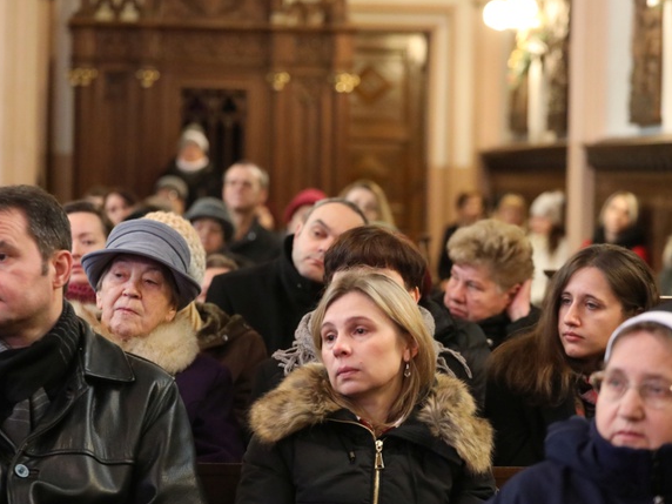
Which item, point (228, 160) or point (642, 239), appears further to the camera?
point (228, 160)

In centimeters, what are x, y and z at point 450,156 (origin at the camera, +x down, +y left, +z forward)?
(-124, -150, 1966)

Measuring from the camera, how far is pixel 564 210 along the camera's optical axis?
15.4 meters

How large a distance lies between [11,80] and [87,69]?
4.64 meters

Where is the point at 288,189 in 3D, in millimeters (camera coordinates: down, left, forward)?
(-756, 578, 18228)

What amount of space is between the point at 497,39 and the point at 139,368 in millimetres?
15848

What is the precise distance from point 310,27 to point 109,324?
13.6 meters

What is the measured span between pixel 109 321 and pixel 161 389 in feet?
3.33

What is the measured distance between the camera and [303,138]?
59.9 feet

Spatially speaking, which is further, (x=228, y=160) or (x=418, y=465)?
(x=228, y=160)

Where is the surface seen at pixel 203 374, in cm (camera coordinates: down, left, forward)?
(40, 43, 493)

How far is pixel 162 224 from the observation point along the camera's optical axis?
16.3ft

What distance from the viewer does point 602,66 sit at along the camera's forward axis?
14503 mm

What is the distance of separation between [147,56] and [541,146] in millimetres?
4884

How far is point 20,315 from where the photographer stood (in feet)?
12.0

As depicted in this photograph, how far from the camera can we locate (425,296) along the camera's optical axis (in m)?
5.23

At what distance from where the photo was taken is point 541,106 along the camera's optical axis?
17.4 meters

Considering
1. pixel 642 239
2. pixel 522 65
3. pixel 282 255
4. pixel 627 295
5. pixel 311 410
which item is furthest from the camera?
pixel 522 65

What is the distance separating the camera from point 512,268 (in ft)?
20.5

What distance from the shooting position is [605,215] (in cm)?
1239

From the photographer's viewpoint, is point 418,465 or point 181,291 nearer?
point 418,465

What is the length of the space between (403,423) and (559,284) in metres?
1.10

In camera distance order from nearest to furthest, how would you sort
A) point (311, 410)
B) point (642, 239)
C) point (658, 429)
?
point (658, 429), point (311, 410), point (642, 239)
